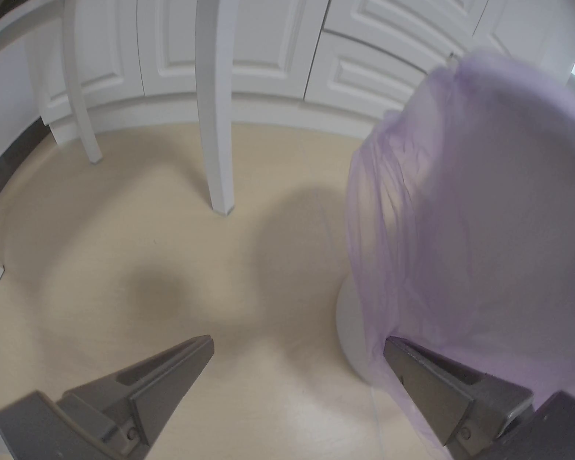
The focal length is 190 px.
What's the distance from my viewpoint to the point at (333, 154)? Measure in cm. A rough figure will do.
It's about 44 centimeters away.

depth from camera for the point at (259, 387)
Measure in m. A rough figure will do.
Its depth is about 0.15 meters.

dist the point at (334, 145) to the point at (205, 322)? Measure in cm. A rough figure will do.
Just about 49 centimeters.

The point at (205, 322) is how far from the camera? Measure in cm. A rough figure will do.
18 centimeters from the camera.

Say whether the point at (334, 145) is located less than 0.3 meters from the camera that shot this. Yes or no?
No

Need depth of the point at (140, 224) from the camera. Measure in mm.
It's roughly 239 millimeters from the lens.

